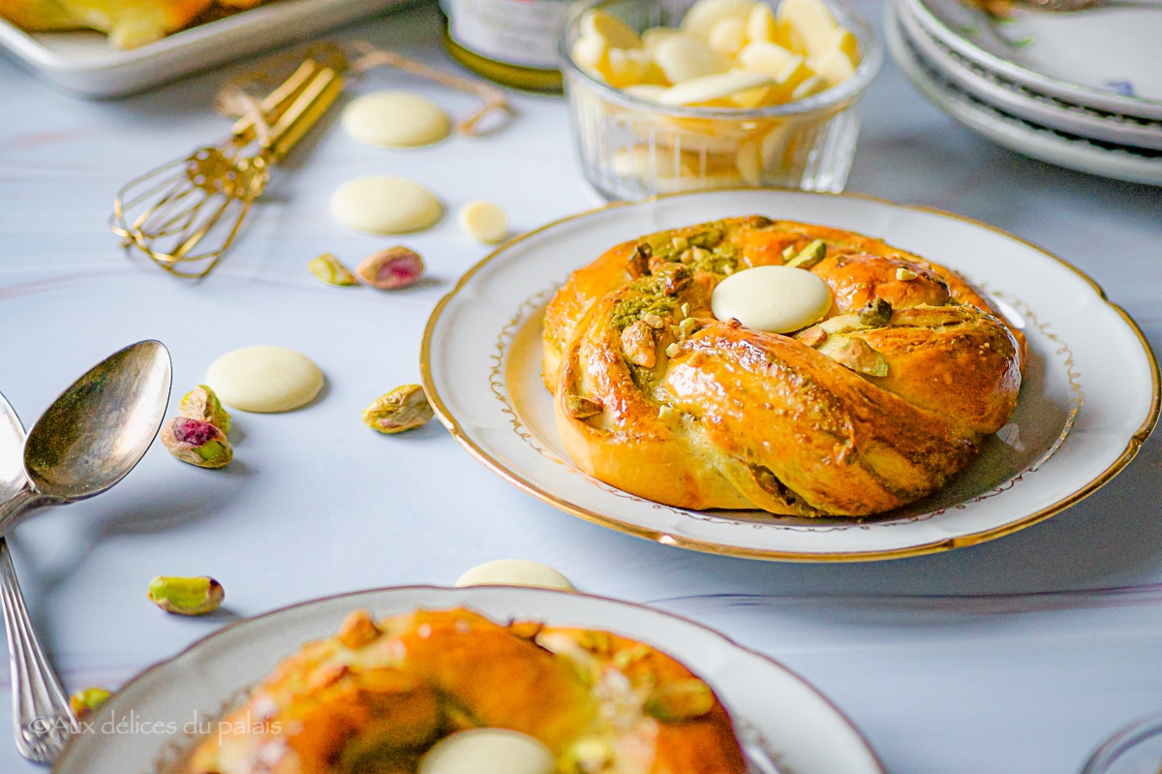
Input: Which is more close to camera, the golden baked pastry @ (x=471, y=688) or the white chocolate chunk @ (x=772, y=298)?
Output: the golden baked pastry
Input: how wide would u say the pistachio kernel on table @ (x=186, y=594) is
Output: 0.9 cm
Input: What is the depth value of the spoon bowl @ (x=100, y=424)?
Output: 43.0 cm
